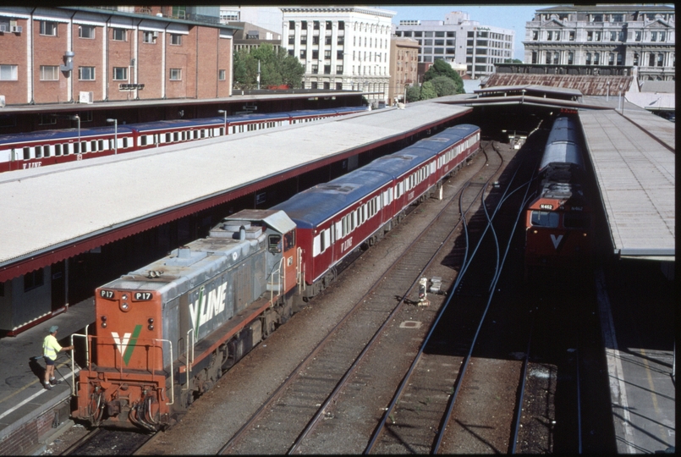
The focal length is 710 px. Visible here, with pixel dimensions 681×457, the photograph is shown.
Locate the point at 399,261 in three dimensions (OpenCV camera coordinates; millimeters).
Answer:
(2456, 1351, 29391)

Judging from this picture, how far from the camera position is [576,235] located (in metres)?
24.1

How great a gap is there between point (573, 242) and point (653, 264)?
6753mm

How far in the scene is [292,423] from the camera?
14.9m

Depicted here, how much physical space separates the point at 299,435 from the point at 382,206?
17805mm

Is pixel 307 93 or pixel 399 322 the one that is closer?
pixel 399 322

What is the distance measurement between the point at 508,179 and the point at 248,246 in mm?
36918

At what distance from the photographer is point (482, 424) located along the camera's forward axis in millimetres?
15070

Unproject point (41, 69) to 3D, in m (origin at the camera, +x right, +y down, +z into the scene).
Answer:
(-19.03, -10.08, 45.03)

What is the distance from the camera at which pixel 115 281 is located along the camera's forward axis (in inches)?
567

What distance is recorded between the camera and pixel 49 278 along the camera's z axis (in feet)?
66.3

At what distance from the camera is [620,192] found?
873 inches

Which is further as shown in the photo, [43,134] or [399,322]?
[43,134]

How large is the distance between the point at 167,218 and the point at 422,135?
5229 centimetres

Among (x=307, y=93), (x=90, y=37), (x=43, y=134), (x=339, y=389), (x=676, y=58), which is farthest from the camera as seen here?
(x=307, y=93)

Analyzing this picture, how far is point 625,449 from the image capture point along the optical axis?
41.3 feet

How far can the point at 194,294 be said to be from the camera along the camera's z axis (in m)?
14.8

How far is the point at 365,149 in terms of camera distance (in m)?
38.2

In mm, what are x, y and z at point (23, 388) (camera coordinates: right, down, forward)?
(-6858, 3465, 15320)

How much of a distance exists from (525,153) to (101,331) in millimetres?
58037

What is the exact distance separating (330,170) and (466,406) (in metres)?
30.9

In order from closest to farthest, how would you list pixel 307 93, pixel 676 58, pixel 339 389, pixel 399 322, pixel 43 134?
pixel 676 58, pixel 339 389, pixel 399 322, pixel 43 134, pixel 307 93

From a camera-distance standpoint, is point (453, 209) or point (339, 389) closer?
point (339, 389)
